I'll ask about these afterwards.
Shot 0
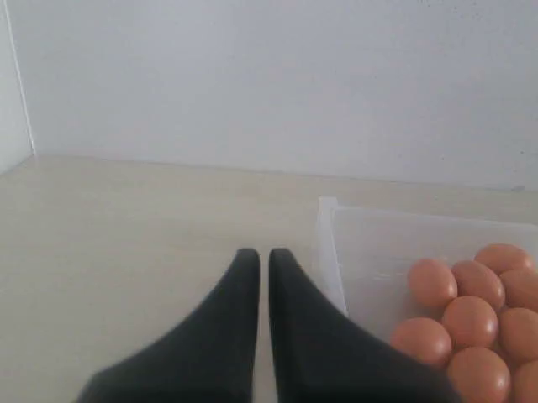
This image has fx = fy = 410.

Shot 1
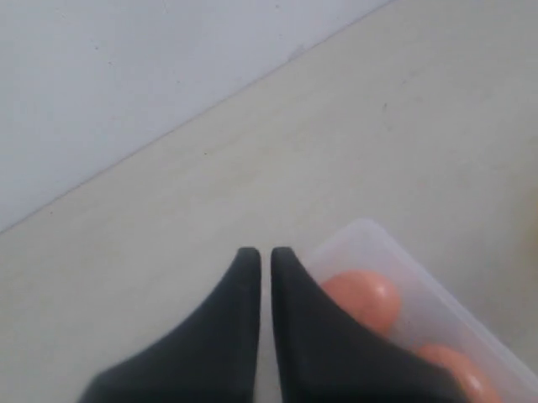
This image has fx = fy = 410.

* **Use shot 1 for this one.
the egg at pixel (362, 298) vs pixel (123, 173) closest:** the egg at pixel (362, 298)
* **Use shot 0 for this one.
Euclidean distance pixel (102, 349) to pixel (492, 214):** 51.2 centimetres
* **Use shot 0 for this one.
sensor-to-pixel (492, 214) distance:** 57.7 centimetres
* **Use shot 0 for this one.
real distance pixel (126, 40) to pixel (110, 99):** 9.6 centimetres
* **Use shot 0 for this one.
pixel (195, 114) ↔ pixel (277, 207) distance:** 20.5 centimetres
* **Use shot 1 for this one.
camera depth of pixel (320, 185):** 32.9 centimetres
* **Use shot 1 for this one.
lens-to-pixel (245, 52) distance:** 39.3 centimetres
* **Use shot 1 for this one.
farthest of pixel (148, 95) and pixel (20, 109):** pixel (148, 95)
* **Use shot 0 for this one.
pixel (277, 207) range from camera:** 56.6 centimetres
